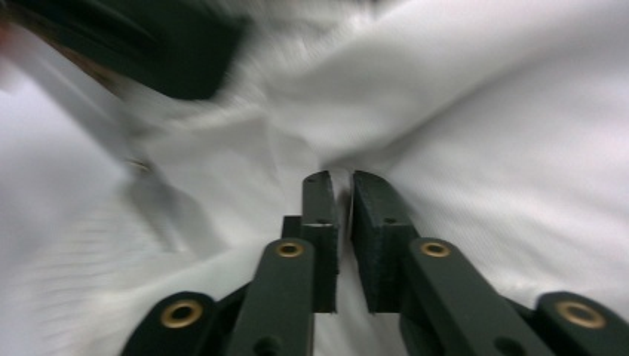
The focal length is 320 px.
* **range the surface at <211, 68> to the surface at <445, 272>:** 63 mm
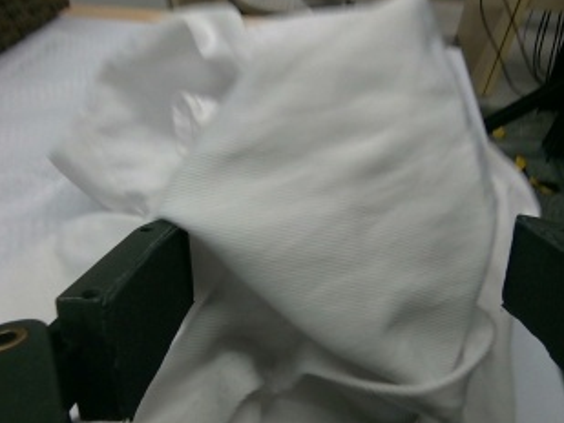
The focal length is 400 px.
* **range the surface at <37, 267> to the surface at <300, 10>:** 1777 mm
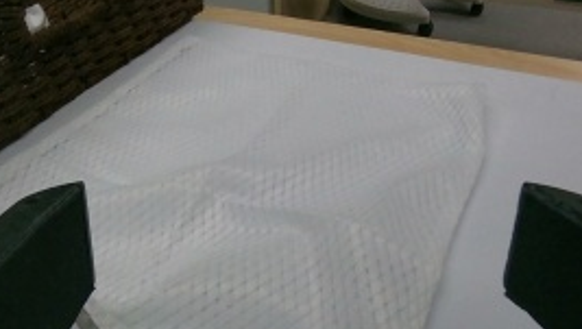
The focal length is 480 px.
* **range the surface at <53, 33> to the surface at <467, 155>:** 299 mm
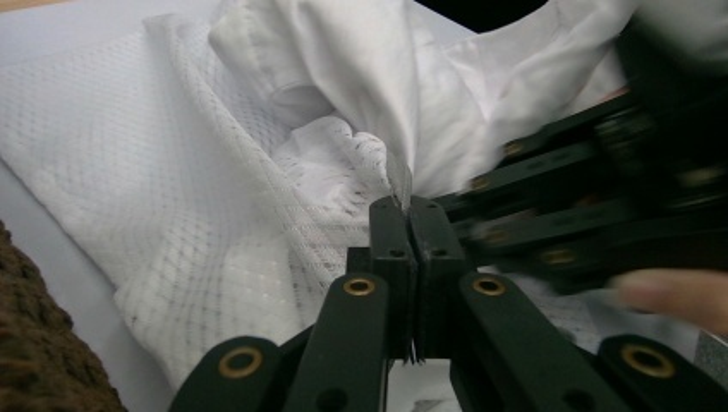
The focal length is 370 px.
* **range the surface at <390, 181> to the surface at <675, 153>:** 92 mm
